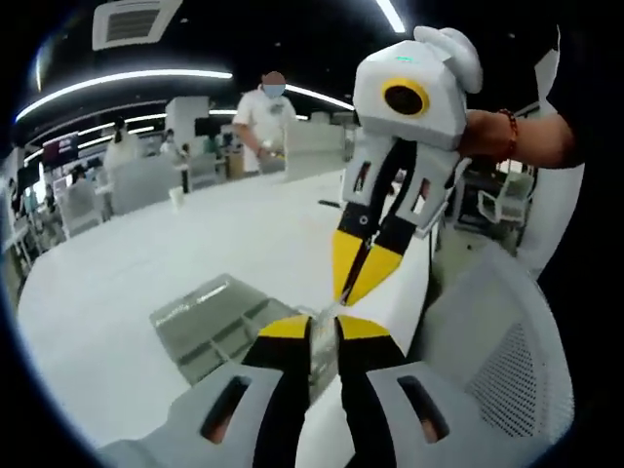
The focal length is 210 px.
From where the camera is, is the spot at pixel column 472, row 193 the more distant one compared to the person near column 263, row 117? Yes
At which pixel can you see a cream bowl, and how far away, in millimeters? I don't see the cream bowl anywhere in the frame.
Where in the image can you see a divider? column 230, row 341
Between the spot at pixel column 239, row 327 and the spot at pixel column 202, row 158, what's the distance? 2935 mm
